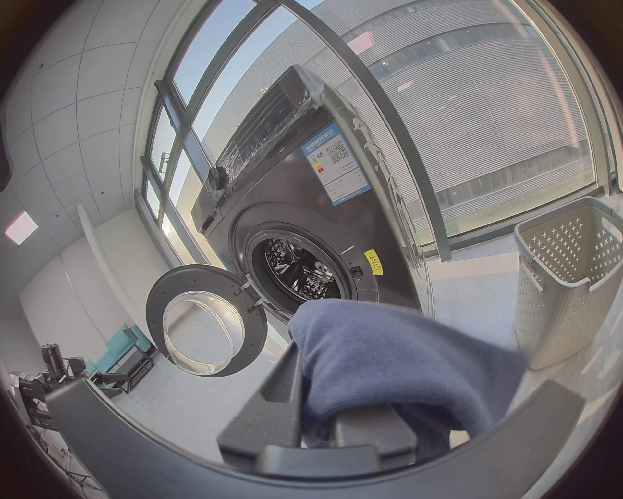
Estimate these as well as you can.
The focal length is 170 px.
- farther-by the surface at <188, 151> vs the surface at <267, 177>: 97.6 cm
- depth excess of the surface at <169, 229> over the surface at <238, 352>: 220.3 cm
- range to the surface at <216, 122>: 115.4 cm
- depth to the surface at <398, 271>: 27.6 cm
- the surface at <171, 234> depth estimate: 278.2 cm
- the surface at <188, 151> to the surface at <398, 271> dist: 196.6 cm
